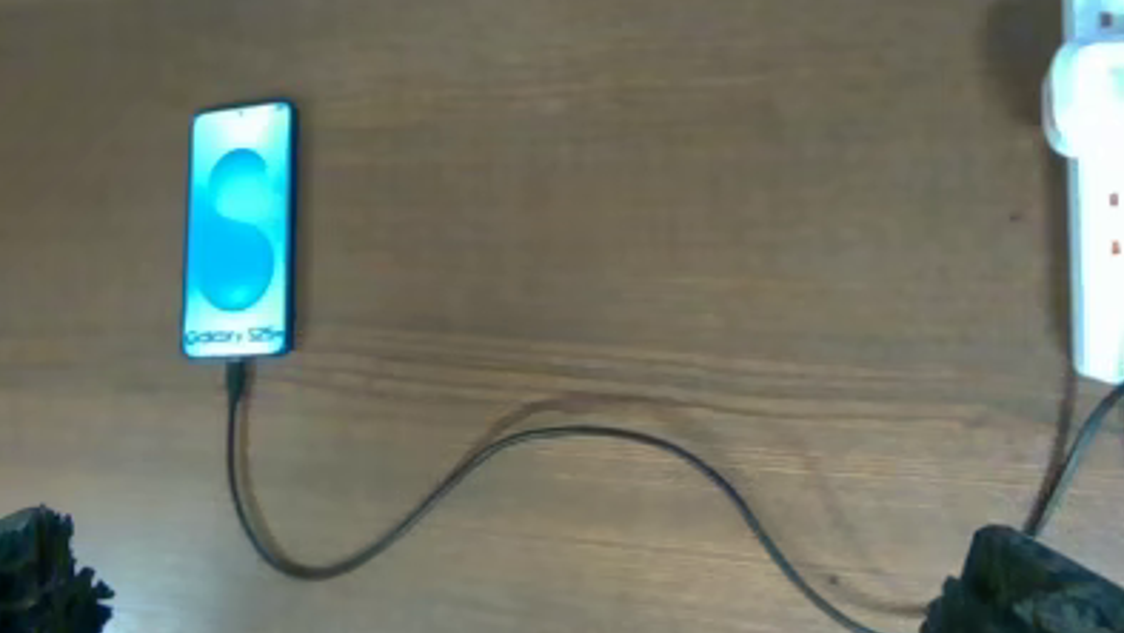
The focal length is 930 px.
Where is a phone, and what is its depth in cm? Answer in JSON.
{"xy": [241, 146], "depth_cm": 58.0}
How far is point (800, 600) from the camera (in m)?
0.453
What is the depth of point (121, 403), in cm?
58.3
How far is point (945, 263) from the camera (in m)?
0.462
